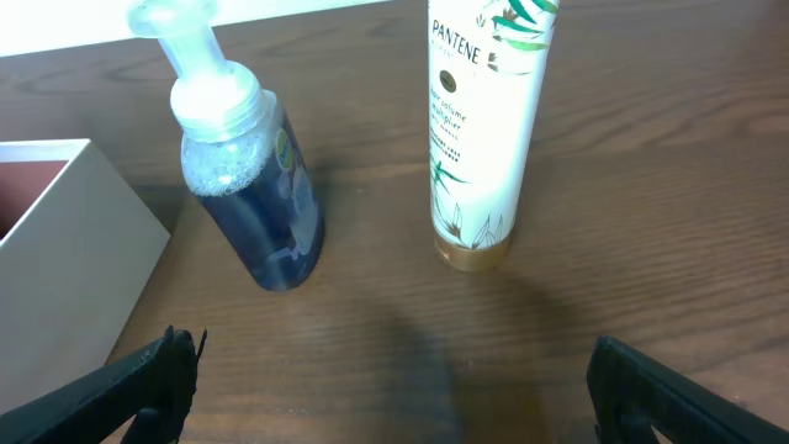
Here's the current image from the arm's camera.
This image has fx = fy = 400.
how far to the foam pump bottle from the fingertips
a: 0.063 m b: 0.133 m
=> b
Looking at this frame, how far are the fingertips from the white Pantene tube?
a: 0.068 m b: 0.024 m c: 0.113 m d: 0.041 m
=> c
